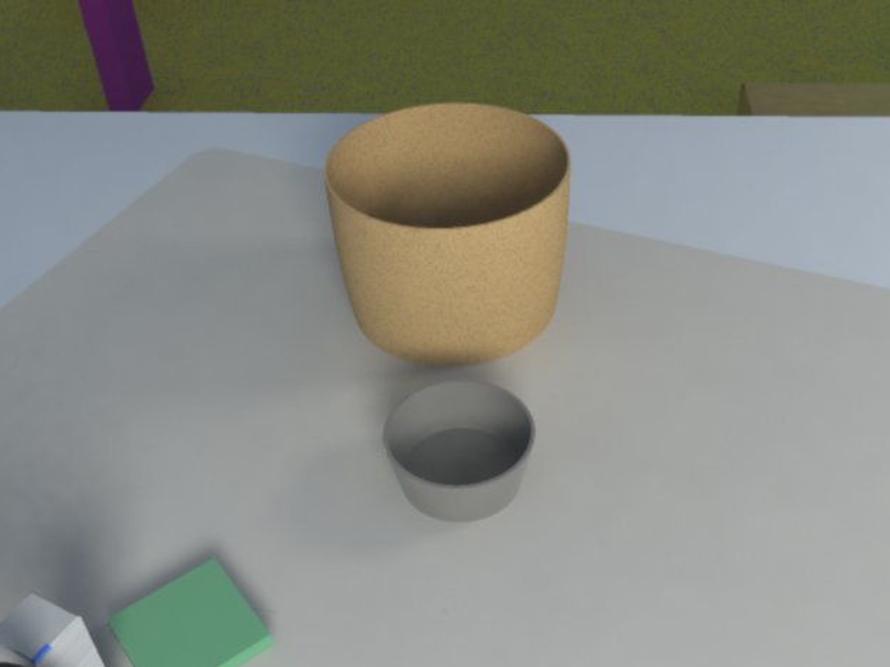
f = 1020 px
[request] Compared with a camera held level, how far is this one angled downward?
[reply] 40°
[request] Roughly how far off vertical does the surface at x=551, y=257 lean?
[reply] 3°
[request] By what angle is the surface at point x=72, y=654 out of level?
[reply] 90°
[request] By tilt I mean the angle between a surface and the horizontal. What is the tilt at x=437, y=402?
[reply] 80°
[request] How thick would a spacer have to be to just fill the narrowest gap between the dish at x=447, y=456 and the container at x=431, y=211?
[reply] 3.9 centimeters
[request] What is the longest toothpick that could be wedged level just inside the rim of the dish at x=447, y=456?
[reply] 6.6 centimeters
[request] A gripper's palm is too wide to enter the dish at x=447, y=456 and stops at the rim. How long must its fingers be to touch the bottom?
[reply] 2.6 centimeters
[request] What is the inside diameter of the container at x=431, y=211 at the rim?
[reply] 12.5 centimeters
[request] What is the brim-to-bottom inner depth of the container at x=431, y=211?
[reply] 8.4 centimeters
